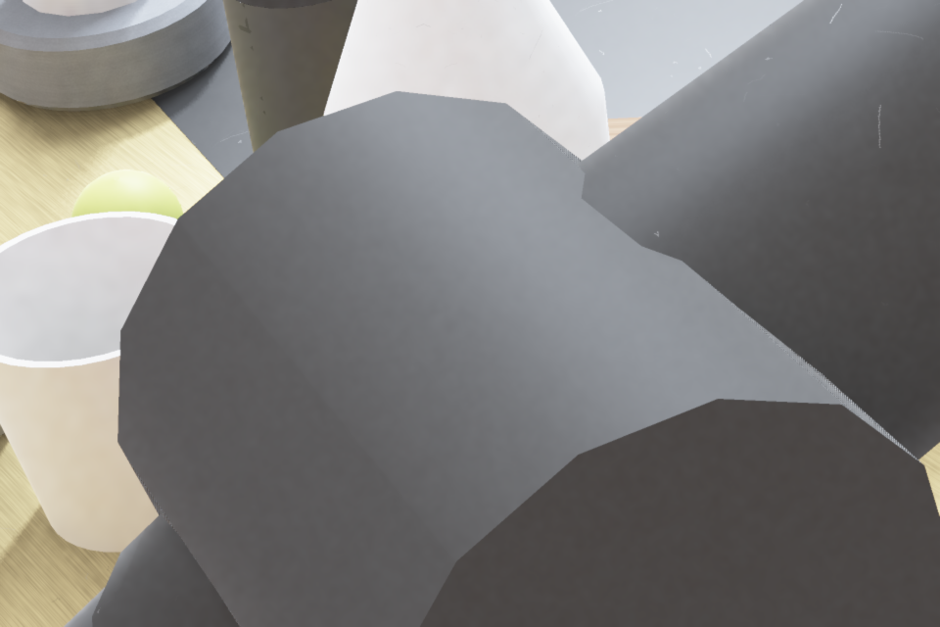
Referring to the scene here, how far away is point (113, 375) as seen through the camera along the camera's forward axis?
82.3 cm

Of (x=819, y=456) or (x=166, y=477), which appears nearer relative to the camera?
(x=819, y=456)

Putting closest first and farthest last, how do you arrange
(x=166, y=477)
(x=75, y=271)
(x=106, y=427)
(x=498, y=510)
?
(x=498, y=510) < (x=166, y=477) < (x=106, y=427) < (x=75, y=271)

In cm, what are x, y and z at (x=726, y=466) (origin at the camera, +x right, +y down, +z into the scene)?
(3.7, 2.2, 38.8)

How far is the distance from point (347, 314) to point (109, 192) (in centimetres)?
57.9

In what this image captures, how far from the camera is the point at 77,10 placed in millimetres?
1117

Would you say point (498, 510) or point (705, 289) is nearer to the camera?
point (498, 510)

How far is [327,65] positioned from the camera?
37.00 inches

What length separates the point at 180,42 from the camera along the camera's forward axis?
43.95 inches

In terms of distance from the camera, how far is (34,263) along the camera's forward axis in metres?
0.886

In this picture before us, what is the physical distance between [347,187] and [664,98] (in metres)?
0.641

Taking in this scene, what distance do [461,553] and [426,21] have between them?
1.052ft

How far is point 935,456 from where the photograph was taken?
0.864m

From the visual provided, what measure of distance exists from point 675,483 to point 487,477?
0.090 ft

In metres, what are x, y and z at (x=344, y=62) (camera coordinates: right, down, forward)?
(-0.033, -0.066, 0.701)

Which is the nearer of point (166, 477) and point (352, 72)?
point (166, 477)

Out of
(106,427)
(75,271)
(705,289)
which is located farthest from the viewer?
(75,271)

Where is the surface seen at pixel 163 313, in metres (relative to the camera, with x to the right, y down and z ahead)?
(-0.052, 0.000, 0.453)

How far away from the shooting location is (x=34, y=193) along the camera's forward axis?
107.2cm

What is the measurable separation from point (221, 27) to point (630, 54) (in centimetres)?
17.6

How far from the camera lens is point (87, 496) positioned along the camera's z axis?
0.859m

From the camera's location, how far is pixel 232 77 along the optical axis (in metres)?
1.130

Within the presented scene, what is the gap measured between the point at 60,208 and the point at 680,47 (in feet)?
0.858
